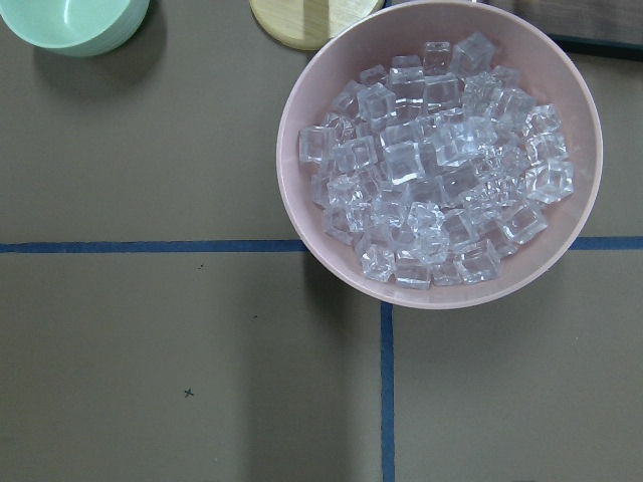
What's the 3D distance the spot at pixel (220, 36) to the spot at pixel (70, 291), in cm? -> 27.0cm
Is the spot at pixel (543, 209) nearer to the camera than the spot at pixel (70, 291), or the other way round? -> The spot at pixel (543, 209)
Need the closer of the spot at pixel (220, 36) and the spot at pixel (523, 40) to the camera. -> The spot at pixel (523, 40)
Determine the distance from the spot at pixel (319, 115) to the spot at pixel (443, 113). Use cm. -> 8.9cm
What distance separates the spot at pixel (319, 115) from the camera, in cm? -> 34.6cm
